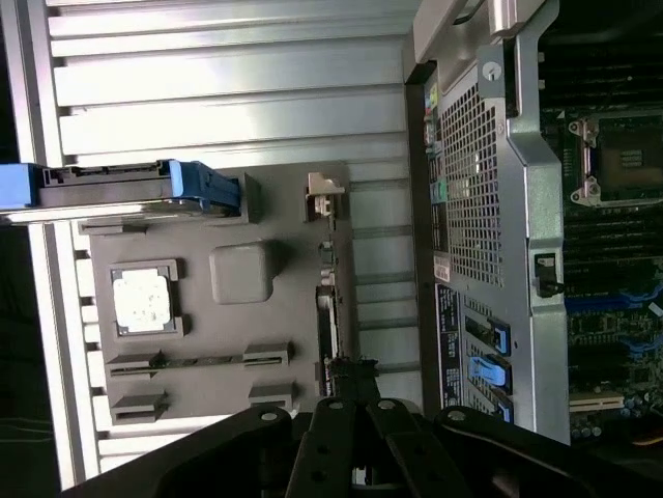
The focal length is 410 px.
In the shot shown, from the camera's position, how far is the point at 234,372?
0.34 metres

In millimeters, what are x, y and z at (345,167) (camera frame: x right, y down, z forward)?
(12, -72, 338)

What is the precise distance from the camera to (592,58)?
321mm

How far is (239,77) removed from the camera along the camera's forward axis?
335 mm

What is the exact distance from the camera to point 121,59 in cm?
33.5

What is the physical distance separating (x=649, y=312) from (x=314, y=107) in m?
0.33

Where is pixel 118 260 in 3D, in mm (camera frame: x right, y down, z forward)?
(-176, 6, 336)

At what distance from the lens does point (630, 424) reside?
33.6 cm

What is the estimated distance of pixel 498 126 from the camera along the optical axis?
0.650 ft

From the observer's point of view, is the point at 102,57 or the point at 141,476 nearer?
the point at 141,476

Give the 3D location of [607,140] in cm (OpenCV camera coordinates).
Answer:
(22.3, -9.1, 32.5)

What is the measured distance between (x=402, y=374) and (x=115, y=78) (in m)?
0.35

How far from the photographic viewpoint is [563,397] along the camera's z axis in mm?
185

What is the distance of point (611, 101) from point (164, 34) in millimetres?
368

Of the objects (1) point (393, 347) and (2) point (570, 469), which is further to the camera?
(1) point (393, 347)

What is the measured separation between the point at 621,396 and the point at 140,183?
383mm

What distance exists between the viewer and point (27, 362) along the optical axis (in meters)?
1.20

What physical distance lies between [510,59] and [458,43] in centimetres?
9.5

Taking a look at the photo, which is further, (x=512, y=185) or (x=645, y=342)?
(x=645, y=342)

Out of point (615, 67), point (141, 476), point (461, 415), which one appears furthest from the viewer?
point (615, 67)

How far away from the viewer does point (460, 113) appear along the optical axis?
253 millimetres

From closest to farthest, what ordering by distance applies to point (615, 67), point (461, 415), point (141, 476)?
point (141, 476), point (461, 415), point (615, 67)

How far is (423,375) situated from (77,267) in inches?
12.04
